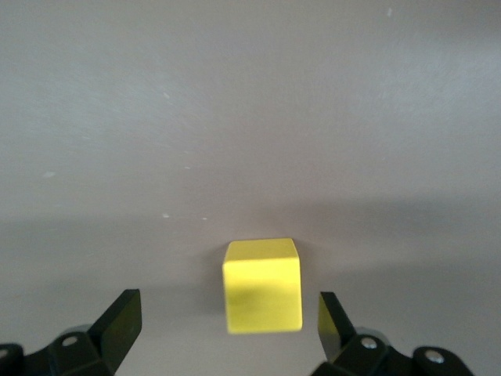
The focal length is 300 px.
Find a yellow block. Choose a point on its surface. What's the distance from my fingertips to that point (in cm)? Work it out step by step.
Where the fingertips would meet: pixel (232, 299), depth ≈ 16.4 cm
Yellow block: pixel (261, 274), depth ≈ 18.3 cm
Ahead = object depth - fingertip depth = 18.3 - 16.4 = 1.9 cm
Right of the fingertips ≈ 1.6 cm
Down from the fingertips ≈ -0.8 cm
Distance = sqrt(ahead^2 + right^2 + down^2) = sqrt(1.9^2 + 1.6^2 + (-0.8)^2) = 2.6 cm
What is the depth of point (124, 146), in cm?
23.1
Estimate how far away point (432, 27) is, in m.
0.216
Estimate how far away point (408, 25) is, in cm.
21.6
